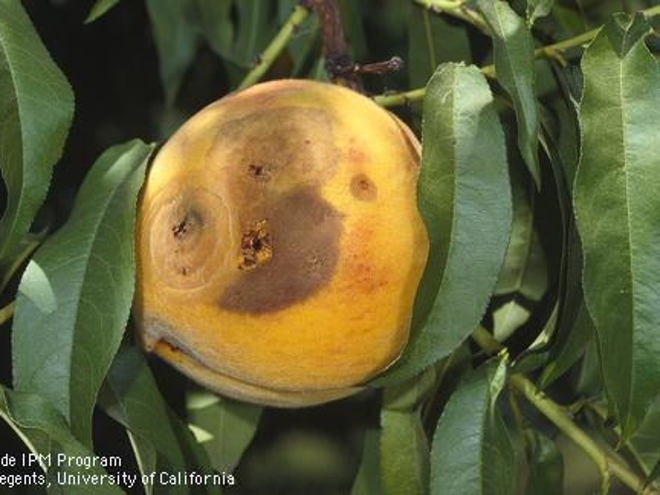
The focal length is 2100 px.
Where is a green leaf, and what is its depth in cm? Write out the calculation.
Pixel: (457, 214)
Edges: (436, 361), (472, 67)
Size in the image = √((472 − 436)² + (361 − 67)²) = 296 px
Physical size ≈ 6.4 cm
Depth = focal length × physical size / size in the image = 2100 × 6.4 / 296 = 45.4 cm
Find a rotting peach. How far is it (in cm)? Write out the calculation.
Pixel: (280, 245)
Edges: (237, 397), (326, 86)
Size in the image = √((326 − 237)² + (397 − 86)²) = 323 px
Physical size ≈ 7.5 cm
Depth = focal length × physical size / size in the image = 2100 × 7.5 / 323 = 48.8 cm
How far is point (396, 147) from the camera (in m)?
0.493
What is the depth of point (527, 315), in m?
0.579
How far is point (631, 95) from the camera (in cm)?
45.7
